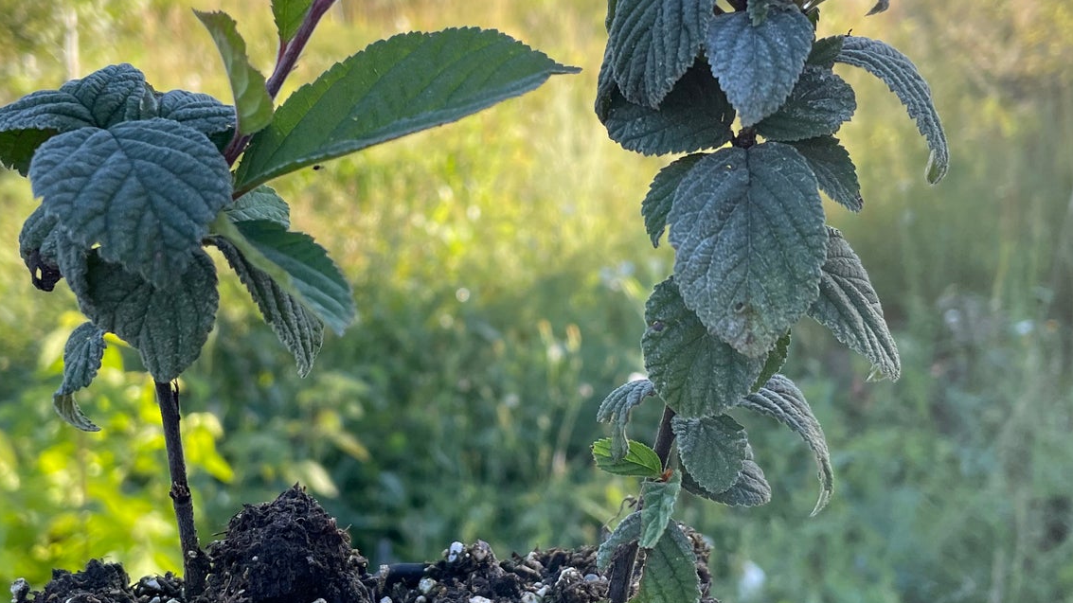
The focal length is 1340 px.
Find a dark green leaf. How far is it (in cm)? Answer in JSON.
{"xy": [394, 97], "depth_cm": 24.4}
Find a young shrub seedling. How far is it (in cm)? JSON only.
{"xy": [237, 151], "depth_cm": 25.6}
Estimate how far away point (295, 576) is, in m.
0.307
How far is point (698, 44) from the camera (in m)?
0.252
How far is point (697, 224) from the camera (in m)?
0.253
